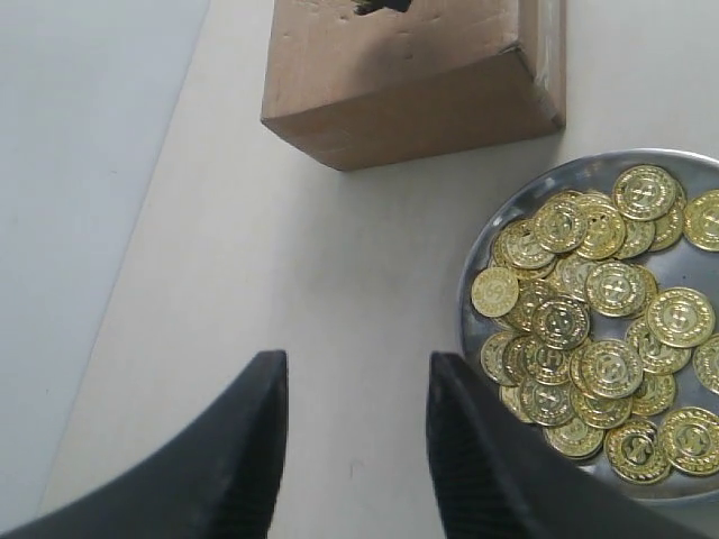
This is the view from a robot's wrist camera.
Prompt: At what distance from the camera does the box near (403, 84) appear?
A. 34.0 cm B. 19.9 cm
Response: A

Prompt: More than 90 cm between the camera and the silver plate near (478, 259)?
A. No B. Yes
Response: A

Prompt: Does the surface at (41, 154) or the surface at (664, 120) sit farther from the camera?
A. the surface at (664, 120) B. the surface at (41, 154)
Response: B

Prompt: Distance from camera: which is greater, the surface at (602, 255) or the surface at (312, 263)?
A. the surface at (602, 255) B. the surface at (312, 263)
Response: B

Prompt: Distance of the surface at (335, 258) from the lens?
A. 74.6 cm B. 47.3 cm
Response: B

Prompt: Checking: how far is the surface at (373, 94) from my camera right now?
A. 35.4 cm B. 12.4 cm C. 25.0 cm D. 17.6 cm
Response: A

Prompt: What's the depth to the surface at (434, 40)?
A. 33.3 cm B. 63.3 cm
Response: A

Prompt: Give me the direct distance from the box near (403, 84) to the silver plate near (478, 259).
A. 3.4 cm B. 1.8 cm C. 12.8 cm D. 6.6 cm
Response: C

